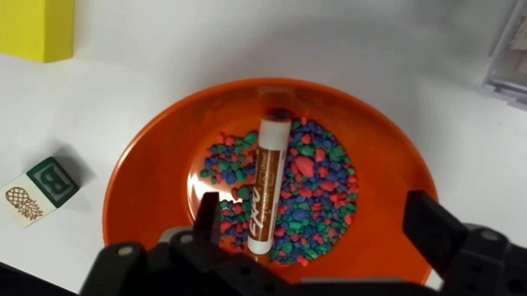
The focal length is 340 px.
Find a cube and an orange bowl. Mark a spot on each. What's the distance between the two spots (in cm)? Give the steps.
Cube: at (34, 195), depth: about 21.8 cm
Orange bowl: at (155, 189), depth: about 21.6 cm
Offset across the image: about 7.7 cm
Depth offset = 21.8 - 21.6 = 0.2 cm
Total distance = sqrt(offset across the image^2 + depth offset^2) = sqrt(7.7^2 + 0.2^2) = 7.7 cm
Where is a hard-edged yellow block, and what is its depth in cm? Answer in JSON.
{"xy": [32, 8], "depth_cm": 17.8}
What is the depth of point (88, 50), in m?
0.21
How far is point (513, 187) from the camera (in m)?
0.23
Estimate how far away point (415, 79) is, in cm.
20.8
